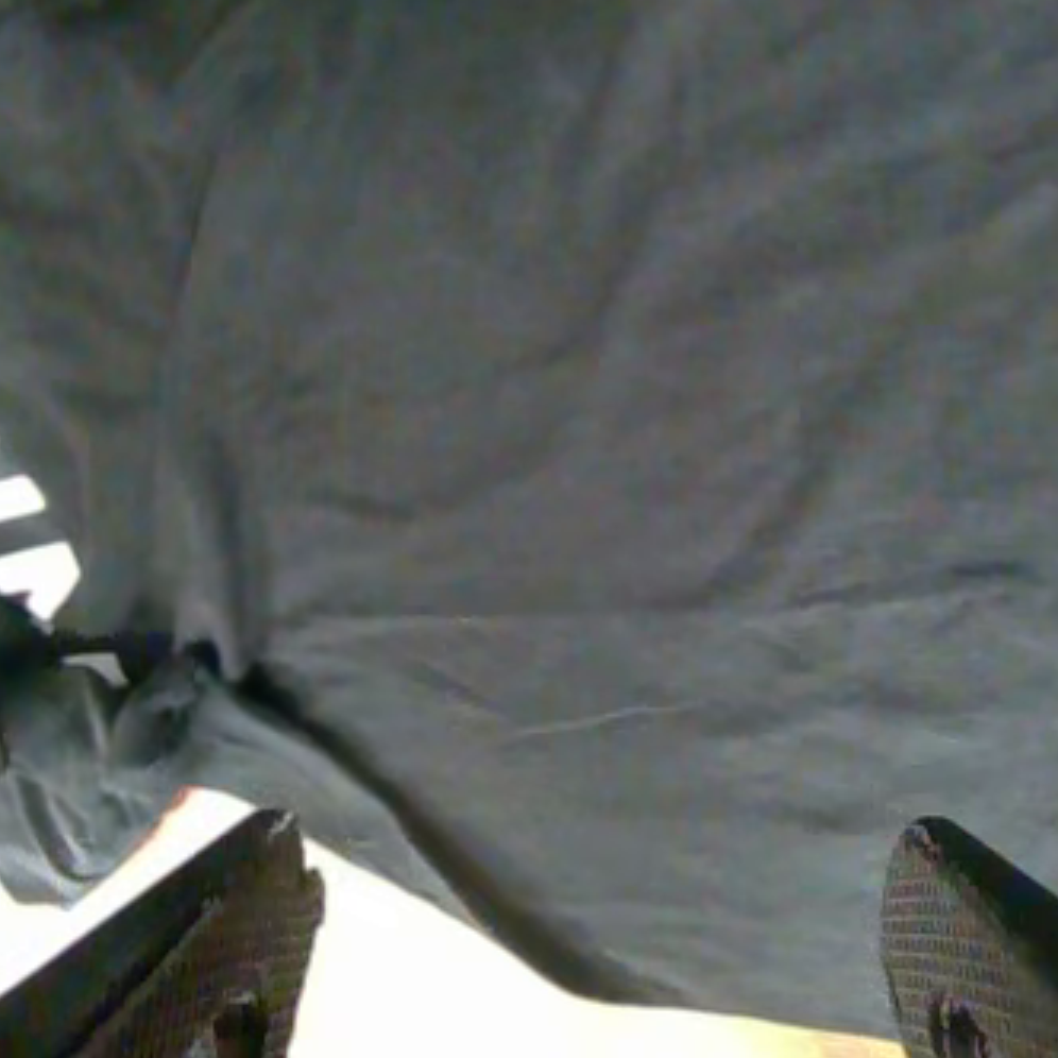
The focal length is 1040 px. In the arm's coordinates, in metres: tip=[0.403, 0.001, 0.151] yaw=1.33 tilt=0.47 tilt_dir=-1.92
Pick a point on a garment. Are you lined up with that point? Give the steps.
Garment: pixel (801, 380)
Going straight down, the gripper lands at: (926, 412)
Gap right in the picture: about -0.029 m
Gap up in the picture: about 0.003 m
Picture right, in the arm's axes = (cos(yaw), sin(yaw)) = (cos(1.33), sin(1.33)) = (0.238, 0.971)
Picture up, in the arm's axes = (-sin(yaw), cos(yaw)) = (-0.971, 0.238)
Move = gap right * picture right + gap up * picture up = -0.029 * (0.238, 0.971) + 0.003 * (-0.971, 0.238) = (-0.010, -0.027) m
Goal = tip + move = (0.403, 0.001) + (-0.010, -0.027) = (0.393, -0.026) m
Length of the move = sqrt((-0.010)^2 + (-0.027)^2) = 0.029 m
Lined up (within 0.02 m)? 0.029 >= 0.02, so no
